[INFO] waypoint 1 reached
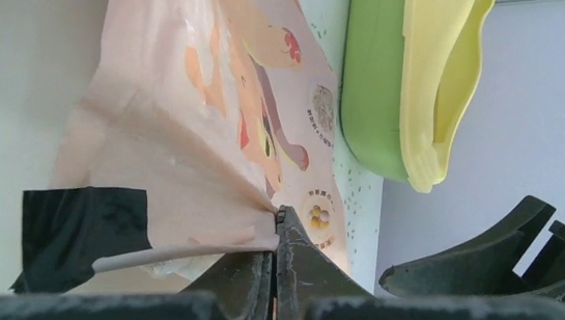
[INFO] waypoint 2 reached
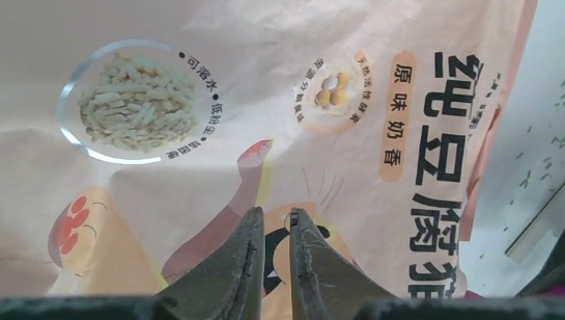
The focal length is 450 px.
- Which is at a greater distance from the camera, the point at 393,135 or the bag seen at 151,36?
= point at 393,135
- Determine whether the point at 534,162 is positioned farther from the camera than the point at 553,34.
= Yes
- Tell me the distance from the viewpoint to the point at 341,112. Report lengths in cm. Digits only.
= 21
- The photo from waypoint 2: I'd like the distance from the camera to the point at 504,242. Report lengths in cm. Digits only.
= 47
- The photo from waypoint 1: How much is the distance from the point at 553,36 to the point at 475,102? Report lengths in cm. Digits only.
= 16
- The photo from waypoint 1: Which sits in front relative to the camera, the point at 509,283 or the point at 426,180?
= point at 509,283
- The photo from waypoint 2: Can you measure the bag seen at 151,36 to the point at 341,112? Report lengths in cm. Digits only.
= 9
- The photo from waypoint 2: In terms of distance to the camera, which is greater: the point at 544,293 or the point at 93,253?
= point at 544,293
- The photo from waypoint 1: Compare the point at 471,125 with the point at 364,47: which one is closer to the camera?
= point at 364,47
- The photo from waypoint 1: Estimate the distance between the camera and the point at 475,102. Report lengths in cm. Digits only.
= 79
